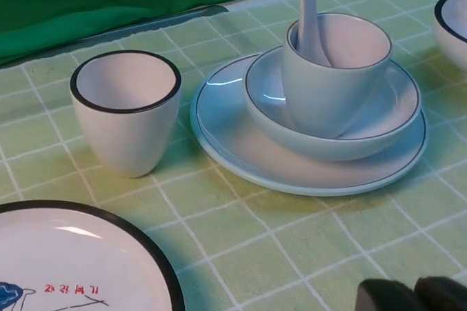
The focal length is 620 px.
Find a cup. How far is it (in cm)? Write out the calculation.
Position in the image: (125, 81)
Endpoints: (125, 50), (125, 176)
Apparent span = 176 - 50 = 126 px
Physical span ≈ 9.1 cm
Depth = focal length * physical span / apparent span = 620 * 9.1 / 126 = 44.8 cm
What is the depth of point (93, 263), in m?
0.397
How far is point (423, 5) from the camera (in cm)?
64.5
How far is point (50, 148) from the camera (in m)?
0.490
